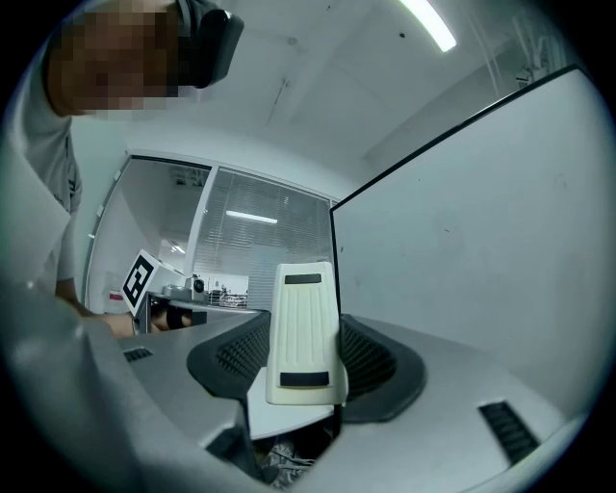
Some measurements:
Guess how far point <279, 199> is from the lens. 1.40 m
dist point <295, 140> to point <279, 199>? 1.07 m
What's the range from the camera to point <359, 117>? 1.78 m
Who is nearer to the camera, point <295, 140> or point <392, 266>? point <392, 266>
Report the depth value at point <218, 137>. 1.22 m
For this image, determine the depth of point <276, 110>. 1.56 m
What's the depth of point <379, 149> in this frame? 2.33 m
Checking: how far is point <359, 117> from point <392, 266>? 2.53 m
